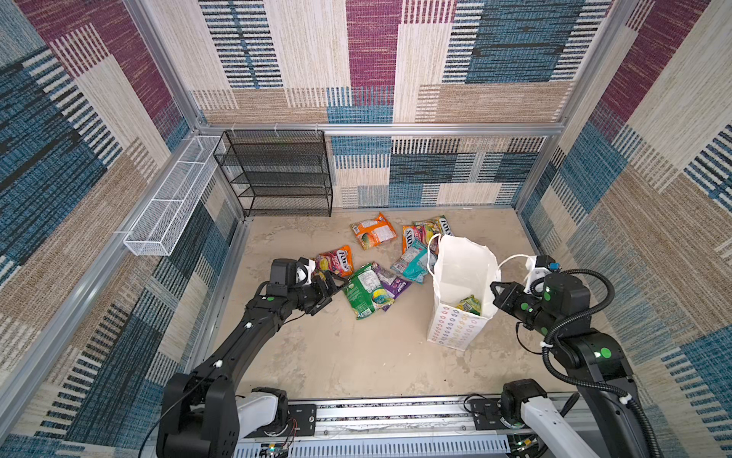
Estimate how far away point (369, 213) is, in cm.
125.0
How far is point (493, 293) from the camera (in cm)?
68.4
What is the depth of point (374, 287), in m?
0.937
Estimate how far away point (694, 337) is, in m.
0.600
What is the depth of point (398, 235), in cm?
113.7
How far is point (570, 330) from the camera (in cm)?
49.6
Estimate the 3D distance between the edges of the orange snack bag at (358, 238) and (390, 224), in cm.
14.3
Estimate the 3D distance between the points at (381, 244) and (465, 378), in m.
0.527
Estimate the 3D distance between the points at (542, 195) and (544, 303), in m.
0.757
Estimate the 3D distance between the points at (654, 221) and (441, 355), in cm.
62.3
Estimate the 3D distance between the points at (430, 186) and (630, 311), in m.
0.747
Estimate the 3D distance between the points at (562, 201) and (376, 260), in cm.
68.3
